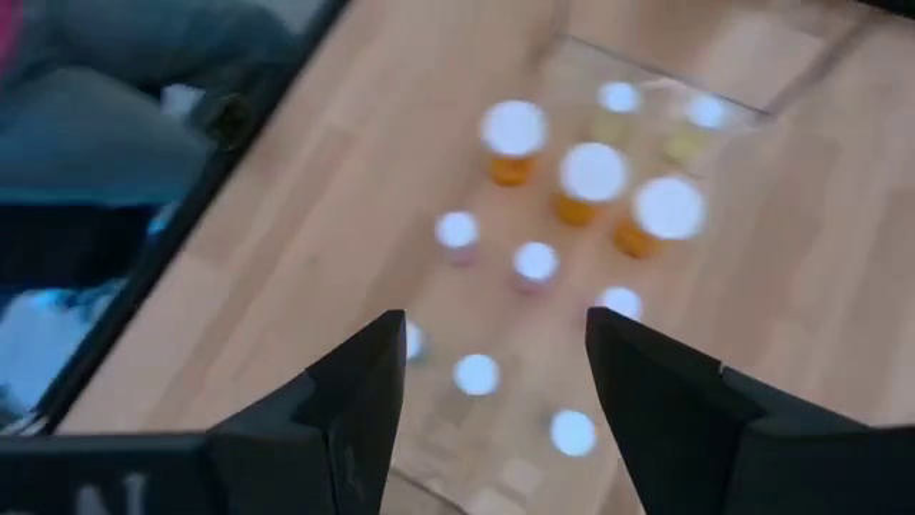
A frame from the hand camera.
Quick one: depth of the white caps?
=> 32.9 cm
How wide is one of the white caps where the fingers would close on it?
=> 4.6 cm
